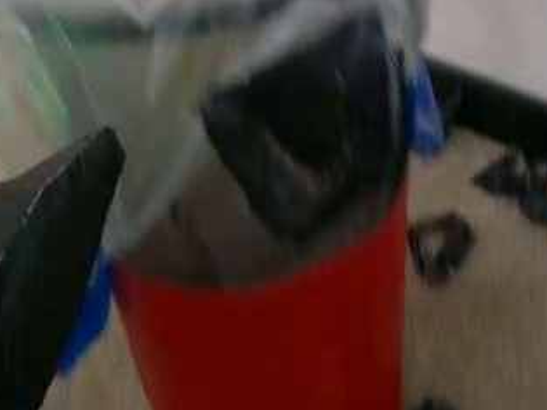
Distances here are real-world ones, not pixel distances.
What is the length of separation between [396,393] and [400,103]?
183 mm

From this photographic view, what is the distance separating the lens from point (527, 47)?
1.741ft

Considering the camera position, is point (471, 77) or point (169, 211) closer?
point (169, 211)

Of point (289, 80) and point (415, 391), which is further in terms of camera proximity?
point (415, 391)

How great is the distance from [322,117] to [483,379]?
258mm

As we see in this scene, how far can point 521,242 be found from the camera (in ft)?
1.633

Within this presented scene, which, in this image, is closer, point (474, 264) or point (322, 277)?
point (322, 277)

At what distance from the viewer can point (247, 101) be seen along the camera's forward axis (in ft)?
0.718

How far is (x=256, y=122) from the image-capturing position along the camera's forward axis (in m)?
0.224

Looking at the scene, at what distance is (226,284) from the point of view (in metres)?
0.264

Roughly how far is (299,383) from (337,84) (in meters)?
0.132

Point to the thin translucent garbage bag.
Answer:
[190,66]

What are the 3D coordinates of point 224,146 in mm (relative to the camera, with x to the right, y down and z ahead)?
(-19, -18, 226)

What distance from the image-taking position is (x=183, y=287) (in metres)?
0.271

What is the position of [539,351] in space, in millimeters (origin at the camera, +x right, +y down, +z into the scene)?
(200, 82, 424)

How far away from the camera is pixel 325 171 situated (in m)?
0.246

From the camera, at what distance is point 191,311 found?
278 mm

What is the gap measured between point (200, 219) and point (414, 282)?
289 millimetres
